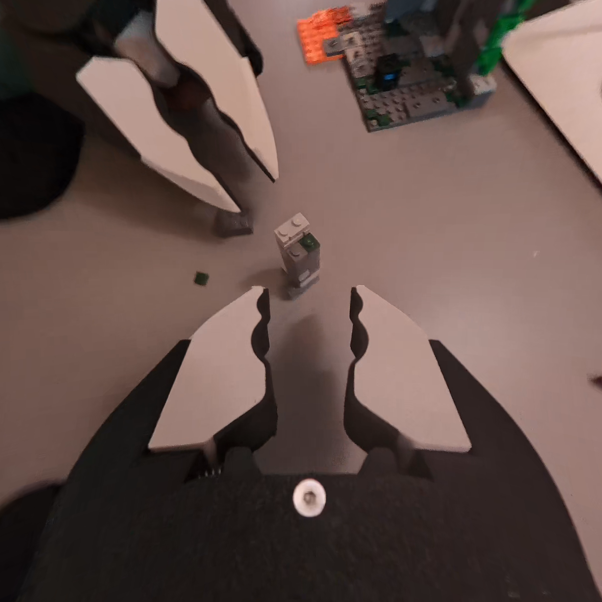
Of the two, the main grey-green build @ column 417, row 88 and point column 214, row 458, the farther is the main grey-green build @ column 417, row 88.
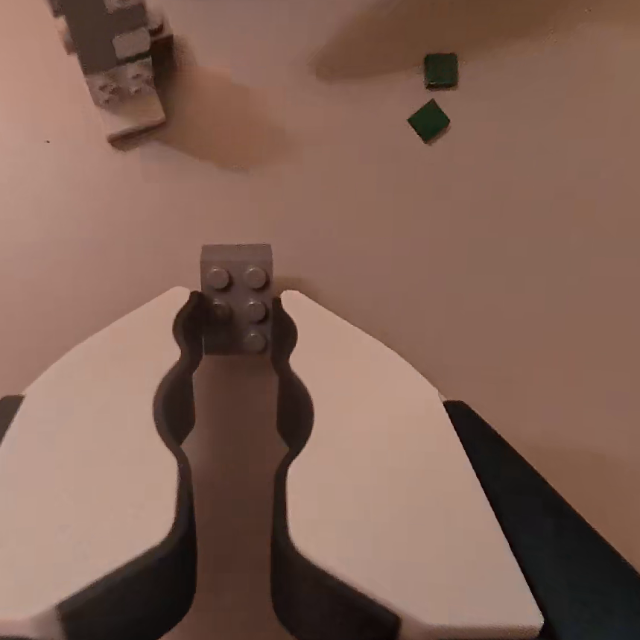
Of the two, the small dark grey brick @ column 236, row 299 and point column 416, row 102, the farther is point column 416, row 102.
